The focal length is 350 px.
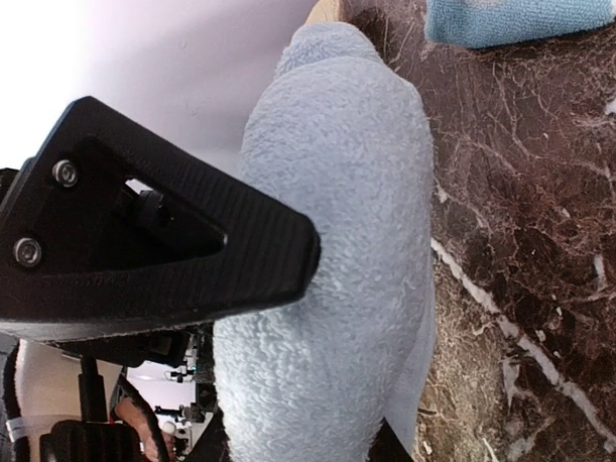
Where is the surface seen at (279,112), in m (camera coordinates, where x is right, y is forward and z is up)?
(-0.006, 0.075, 0.027)

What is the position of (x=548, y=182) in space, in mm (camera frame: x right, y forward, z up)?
(91, 108, 18)

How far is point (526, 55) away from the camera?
116 mm

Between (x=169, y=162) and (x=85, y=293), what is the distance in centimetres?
3.3

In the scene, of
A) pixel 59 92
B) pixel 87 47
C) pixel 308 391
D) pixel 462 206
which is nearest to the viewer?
pixel 308 391

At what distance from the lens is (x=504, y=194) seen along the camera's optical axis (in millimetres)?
130

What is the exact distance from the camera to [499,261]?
13.0 cm

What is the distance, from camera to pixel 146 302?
57mm

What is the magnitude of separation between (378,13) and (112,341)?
29.8 centimetres

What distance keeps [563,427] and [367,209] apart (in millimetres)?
107

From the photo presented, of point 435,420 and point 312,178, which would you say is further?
point 435,420

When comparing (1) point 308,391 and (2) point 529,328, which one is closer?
(1) point 308,391

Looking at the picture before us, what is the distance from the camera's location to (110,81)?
1.537ft

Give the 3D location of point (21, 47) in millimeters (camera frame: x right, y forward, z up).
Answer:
(-470, 376, 303)

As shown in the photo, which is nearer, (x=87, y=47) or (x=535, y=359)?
(x=535, y=359)

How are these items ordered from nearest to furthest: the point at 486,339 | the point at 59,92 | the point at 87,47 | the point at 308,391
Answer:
1. the point at 308,391
2. the point at 486,339
3. the point at 87,47
4. the point at 59,92

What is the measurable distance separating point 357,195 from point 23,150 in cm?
73.6

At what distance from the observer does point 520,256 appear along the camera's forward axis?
4.68 inches

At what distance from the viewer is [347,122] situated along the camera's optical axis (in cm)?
7.2

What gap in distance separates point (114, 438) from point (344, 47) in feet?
0.412

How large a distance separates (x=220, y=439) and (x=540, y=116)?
15.1 centimetres

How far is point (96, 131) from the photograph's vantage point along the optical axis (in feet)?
0.239

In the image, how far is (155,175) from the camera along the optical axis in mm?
68
